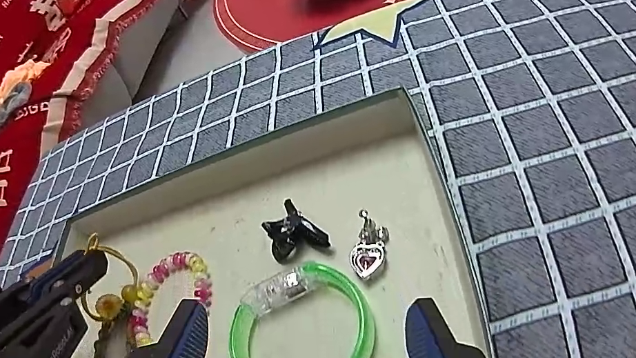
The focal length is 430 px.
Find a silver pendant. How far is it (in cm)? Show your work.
Pixel: (368, 255)
Opposite edges: (363, 280), (375, 223)
Apparent span = sqrt((375 - 363)^2 + (280 - 223)^2) = 58 px
Real span: about 3.1 cm
Depth = focal length * real span / apparent span = 430 * 3.1 / 58 = 23.0 cm
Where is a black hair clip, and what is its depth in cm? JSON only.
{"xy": [294, 227], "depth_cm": 23.5}
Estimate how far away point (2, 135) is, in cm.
101.6
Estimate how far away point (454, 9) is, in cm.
31.8
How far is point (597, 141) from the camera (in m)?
0.199
